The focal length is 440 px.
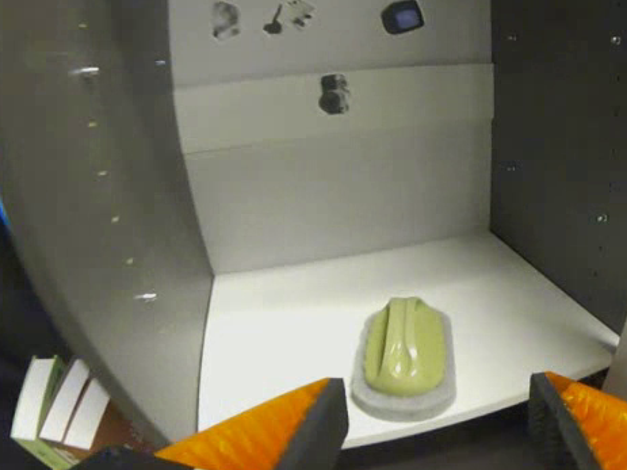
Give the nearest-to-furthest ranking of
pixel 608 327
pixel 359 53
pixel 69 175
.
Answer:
1. pixel 69 175
2. pixel 608 327
3. pixel 359 53

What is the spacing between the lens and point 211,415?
1.032ft

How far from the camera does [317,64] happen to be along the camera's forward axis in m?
0.444

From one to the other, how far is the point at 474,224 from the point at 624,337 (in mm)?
305

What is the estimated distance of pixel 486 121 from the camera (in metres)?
0.482

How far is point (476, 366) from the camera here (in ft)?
1.064

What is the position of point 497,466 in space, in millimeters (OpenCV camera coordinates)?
(175, 301, 386)

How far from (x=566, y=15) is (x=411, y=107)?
8.61 inches

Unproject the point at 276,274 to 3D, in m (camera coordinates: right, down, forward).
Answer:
(-0.046, 0.054, 0.525)

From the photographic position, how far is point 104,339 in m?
0.215

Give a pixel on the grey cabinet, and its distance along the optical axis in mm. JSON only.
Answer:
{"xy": [85, 129], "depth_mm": 225}

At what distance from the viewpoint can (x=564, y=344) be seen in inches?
12.53

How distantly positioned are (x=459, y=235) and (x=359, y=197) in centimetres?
15.4

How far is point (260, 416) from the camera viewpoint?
0.413 feet

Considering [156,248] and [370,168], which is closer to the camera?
[156,248]

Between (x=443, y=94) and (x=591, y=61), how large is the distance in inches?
8.21

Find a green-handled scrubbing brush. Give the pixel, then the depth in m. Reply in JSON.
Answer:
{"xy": [405, 355], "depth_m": 0.304}

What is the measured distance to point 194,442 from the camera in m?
0.108

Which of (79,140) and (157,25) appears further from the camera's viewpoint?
(157,25)
